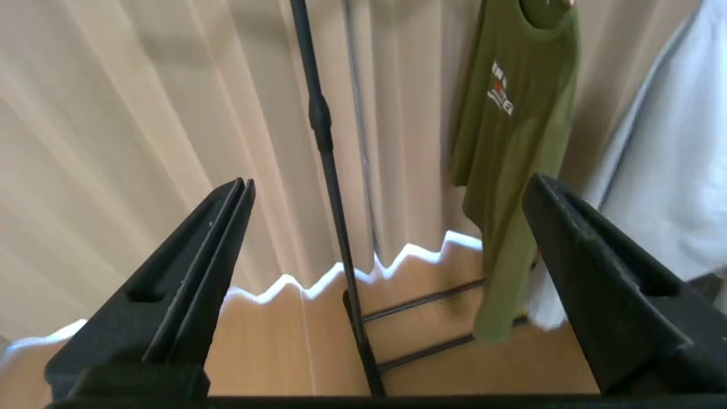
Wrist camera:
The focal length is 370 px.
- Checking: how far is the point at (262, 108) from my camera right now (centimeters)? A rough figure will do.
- 77 centimeters.
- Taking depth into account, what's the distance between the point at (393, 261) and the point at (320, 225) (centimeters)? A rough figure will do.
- 30 centimeters.
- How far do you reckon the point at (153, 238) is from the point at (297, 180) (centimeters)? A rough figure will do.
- 42 centimeters.
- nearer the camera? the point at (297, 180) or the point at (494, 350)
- The point at (297, 180).
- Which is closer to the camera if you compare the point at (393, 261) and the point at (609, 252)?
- The point at (609, 252).
